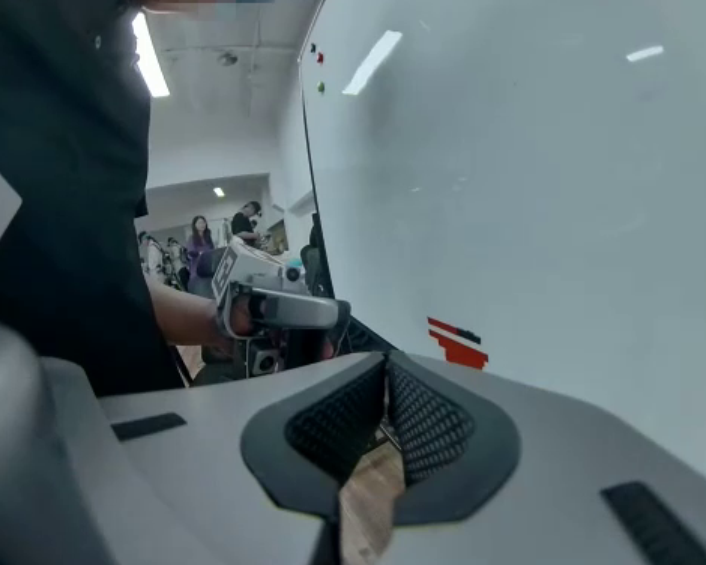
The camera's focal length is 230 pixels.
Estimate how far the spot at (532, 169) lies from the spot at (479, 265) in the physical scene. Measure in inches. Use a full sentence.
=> The segment joining the spot at (479, 265) and the spot at (532, 169) has a length of 4.5 in.
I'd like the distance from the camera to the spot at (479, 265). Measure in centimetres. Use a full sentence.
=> The estimated depth of the spot at (479, 265) from the camera is 22.1 cm.
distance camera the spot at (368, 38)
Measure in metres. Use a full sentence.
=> The depth of the spot at (368, 38) is 0.253 m.
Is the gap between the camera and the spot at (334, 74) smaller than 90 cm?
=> Yes.
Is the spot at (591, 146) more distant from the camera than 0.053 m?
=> Yes.
